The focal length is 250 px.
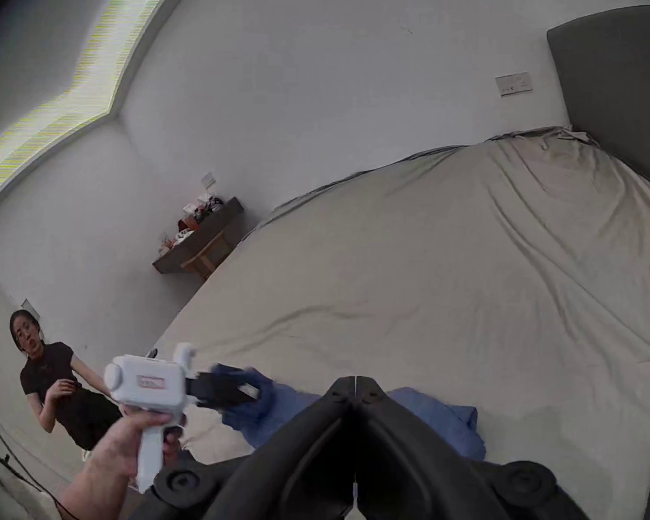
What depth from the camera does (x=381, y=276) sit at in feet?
1.871

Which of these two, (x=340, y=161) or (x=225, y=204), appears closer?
(x=340, y=161)

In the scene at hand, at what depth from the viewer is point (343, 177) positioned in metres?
1.485

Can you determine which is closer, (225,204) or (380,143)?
(380,143)

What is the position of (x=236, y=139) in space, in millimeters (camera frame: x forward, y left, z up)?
(1579, 640, 848)

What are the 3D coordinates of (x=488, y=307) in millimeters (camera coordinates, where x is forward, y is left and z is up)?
(352, -273, -77)

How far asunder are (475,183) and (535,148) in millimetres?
396

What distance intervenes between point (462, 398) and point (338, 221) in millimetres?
811

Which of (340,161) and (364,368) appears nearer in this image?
(364,368)

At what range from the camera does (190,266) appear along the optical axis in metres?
1.703

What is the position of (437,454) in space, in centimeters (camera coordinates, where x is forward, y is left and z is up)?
(4.8, -2.9, -5.2)

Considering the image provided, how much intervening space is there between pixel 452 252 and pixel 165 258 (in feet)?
6.888

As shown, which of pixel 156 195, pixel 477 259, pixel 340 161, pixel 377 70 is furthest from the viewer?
pixel 156 195

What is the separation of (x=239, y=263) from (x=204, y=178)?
1169 mm

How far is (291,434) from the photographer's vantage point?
64mm

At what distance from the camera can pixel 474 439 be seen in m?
0.191

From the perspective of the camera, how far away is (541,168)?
565 millimetres

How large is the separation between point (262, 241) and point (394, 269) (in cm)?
92.7

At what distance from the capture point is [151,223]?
6.826ft

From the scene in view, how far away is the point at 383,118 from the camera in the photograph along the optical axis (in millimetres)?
1160

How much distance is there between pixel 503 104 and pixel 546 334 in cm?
117.0

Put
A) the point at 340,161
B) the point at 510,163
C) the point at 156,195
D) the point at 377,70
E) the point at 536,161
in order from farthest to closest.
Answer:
the point at 156,195 > the point at 340,161 > the point at 377,70 > the point at 510,163 > the point at 536,161

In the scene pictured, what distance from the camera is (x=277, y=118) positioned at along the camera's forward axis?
4.514ft
